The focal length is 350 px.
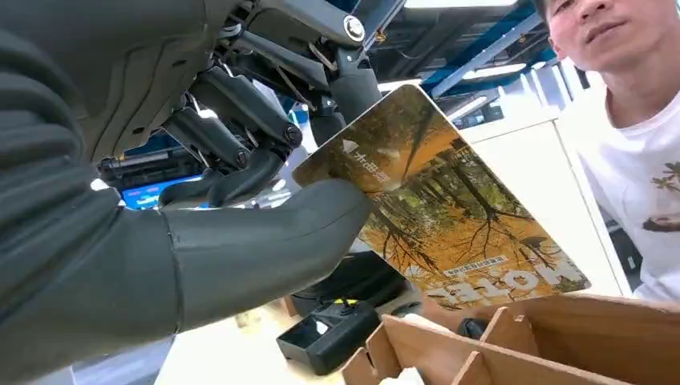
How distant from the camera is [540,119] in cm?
38.9

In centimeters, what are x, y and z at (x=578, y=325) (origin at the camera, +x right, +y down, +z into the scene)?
(10.7, 5.9, 15.9)

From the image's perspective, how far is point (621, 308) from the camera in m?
0.141

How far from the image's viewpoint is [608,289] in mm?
377

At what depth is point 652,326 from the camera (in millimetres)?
133

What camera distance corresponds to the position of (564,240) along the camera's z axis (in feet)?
1.222

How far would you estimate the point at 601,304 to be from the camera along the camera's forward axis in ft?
0.489

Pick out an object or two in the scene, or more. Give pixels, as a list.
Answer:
- card (441, 201)

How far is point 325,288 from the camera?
71.6cm

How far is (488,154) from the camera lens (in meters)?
0.361
